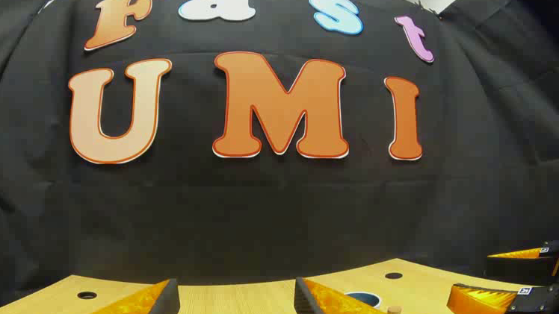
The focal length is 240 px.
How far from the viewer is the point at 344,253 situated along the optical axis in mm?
615

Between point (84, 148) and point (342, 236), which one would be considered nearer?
point (84, 148)

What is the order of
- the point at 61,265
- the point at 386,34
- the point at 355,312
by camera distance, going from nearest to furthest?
the point at 355,312, the point at 61,265, the point at 386,34

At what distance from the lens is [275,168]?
0.582 meters

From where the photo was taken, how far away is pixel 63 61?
1.467 ft

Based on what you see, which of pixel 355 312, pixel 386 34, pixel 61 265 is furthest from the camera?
pixel 386 34

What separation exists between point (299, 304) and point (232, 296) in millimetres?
454

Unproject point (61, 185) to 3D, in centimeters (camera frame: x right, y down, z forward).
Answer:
(-56.2, 7.0, 41.9)

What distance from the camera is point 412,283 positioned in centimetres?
47.1

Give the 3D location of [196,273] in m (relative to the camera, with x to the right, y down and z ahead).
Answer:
(-0.202, 0.339, 0.510)

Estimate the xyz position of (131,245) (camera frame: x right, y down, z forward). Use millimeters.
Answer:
(-366, 253, 471)

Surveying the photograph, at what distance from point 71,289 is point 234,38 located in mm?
877

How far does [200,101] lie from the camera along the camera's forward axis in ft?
1.759

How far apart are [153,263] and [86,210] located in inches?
9.50

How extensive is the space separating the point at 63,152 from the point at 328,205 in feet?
2.411

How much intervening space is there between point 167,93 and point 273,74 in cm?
26.9

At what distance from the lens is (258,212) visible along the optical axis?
56.4 cm

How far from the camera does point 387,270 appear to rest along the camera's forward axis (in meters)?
0.591

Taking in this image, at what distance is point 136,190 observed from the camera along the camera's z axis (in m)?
0.488

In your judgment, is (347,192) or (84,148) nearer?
(84,148)

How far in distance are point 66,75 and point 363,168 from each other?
36.83 inches

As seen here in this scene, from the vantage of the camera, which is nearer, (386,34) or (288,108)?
(288,108)

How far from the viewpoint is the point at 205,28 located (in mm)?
558
